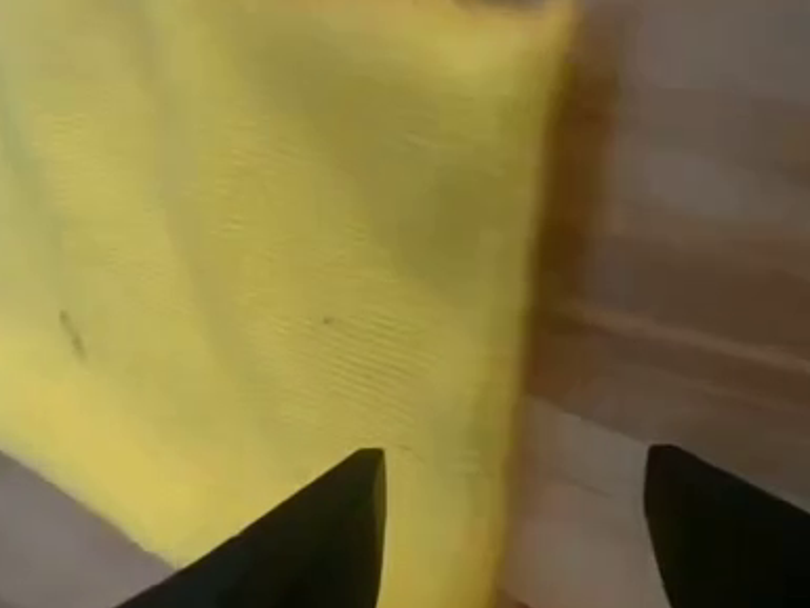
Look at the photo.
[INFO] gripper advance to level with the towel @ (x=158, y=192): 0.06 meters
[INFO] gripper-frame in-plane end effector move to the towel @ (x=158, y=192): Left by 0.08 meters / up by 0.04 meters
